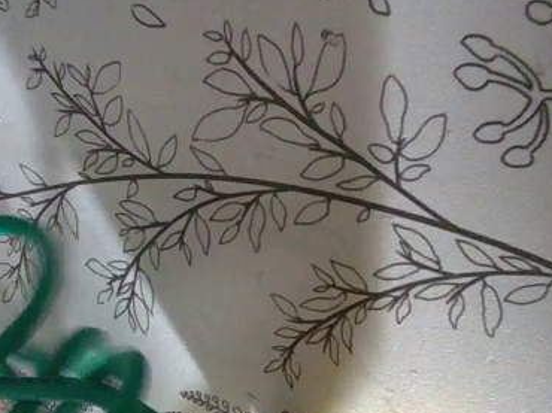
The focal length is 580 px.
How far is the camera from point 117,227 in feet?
0.31

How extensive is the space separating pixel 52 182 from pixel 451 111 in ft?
0.21

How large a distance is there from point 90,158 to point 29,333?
3.7cm

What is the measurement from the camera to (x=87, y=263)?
9.8 centimetres

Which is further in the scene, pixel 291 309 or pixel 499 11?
pixel 291 309

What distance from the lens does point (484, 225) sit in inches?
2.81

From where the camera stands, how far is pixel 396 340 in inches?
3.15

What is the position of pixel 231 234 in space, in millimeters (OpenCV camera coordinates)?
(-6, 4, 86)

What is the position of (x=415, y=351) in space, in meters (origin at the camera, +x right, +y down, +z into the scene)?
(0.019, 0.020, 0.079)

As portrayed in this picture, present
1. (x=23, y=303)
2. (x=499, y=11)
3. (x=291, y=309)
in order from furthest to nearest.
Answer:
(x=23, y=303) > (x=291, y=309) > (x=499, y=11)

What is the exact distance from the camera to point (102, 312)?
100 millimetres

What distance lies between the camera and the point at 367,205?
7.6 centimetres

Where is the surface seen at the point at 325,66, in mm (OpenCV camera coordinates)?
(6, -17, 74)

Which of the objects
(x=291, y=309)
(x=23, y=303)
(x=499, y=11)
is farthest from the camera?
(x=23, y=303)

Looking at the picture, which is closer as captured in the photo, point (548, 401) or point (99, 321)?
point (548, 401)

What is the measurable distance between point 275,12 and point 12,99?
0.05 m

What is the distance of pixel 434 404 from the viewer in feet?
0.26

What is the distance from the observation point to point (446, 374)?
0.257ft

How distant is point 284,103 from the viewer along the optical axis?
7.7 centimetres

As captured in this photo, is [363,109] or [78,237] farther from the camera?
[78,237]

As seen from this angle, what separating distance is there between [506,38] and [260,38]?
3.0cm

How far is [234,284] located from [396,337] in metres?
0.03
